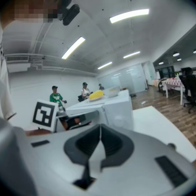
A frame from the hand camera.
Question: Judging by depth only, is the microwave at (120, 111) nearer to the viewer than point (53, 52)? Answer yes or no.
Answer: Yes

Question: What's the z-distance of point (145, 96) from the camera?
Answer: Approximately 2.83 meters

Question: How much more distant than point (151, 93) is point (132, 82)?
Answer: Approximately 1.41 meters

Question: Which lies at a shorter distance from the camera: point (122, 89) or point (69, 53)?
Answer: Point (69, 53)

